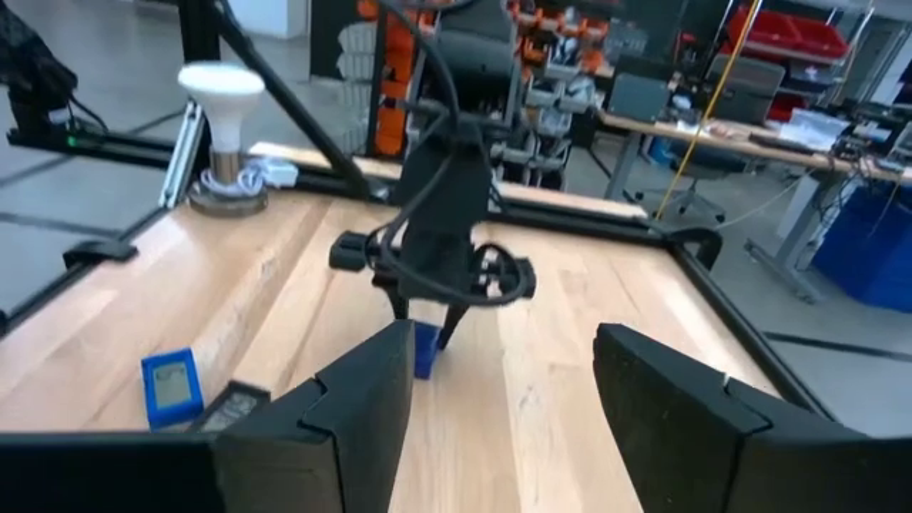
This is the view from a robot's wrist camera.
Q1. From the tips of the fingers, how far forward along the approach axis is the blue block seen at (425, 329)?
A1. 28.2cm from the fingertips.

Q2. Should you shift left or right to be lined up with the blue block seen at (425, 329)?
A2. Left, as far as I can tell.

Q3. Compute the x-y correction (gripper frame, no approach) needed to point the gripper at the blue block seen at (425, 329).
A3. You'd move 4.2cm left and 15.5cm down.

